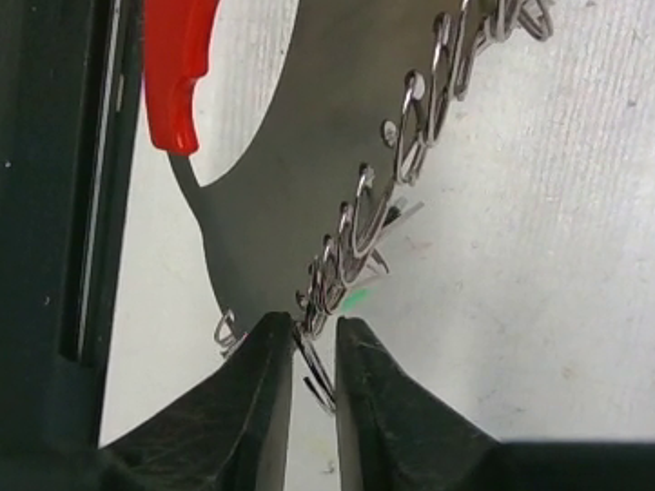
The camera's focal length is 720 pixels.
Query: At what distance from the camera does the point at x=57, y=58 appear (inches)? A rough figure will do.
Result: Approx. 12 in
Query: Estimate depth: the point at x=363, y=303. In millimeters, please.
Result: Approx. 294 mm
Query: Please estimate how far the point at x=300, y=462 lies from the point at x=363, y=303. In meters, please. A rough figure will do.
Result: Approx. 0.08 m
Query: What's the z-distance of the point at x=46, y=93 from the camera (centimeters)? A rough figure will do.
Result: Approx. 31 cm
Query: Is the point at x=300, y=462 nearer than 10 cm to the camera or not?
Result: Nope
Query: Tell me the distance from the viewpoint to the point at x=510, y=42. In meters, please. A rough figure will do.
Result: Approx. 0.27 m
